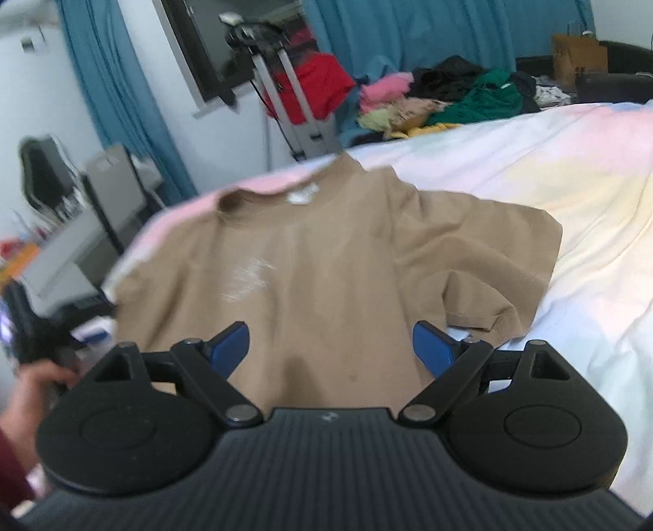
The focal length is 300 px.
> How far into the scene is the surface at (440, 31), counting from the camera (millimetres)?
Approximately 1101 millimetres.
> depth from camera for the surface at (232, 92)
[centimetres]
Approximately 141.4 centimetres.
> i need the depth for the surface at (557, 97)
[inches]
Approximately 33.6 inches.
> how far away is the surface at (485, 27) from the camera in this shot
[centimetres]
Approximately 102.5 centimetres.
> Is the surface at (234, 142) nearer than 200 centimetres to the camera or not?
Yes.
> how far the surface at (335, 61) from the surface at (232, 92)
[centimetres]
Approximately 68.8 centimetres.
